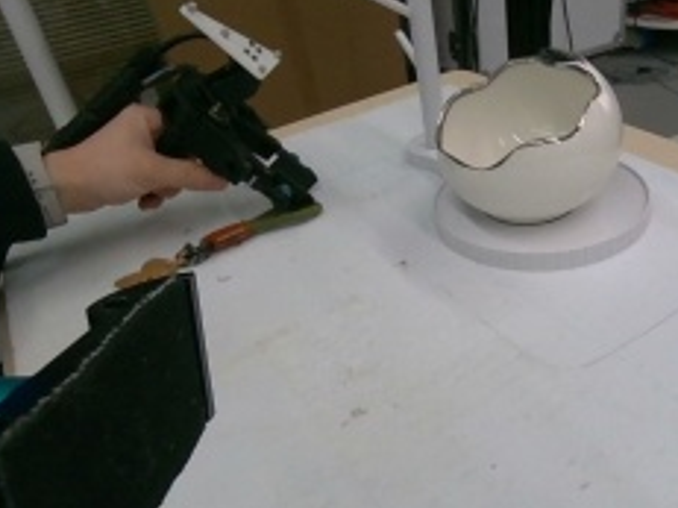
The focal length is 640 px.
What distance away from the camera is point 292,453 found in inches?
13.41

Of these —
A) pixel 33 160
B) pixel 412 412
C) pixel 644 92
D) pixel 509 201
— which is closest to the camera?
pixel 412 412

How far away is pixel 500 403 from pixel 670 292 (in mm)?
143

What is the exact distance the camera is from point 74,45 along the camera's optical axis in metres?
2.132

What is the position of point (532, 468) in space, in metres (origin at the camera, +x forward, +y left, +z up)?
(0.297, -0.094, -0.104)

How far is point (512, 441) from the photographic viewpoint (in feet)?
1.026

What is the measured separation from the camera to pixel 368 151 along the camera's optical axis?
2.137 ft

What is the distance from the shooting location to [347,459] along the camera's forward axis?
32.8 cm

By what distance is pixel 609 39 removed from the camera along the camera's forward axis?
2.605 metres

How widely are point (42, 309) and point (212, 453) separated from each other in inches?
9.18

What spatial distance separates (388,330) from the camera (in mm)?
408

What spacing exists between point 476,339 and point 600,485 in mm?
123

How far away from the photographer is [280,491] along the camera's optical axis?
322 millimetres

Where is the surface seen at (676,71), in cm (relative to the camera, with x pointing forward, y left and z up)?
(242.0, -136.7, 74.2)

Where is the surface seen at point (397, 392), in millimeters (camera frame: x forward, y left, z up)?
(361, -35, -79)

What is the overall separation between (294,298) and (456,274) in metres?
0.115

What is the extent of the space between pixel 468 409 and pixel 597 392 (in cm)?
7.1

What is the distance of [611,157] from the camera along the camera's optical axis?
412 mm

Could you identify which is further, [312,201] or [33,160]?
[312,201]

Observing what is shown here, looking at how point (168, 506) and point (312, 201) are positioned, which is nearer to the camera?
point (168, 506)

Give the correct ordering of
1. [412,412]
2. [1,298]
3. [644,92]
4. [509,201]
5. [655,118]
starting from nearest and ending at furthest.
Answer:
[412,412], [509,201], [1,298], [655,118], [644,92]

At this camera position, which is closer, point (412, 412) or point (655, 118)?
point (412, 412)

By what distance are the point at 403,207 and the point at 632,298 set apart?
215 millimetres
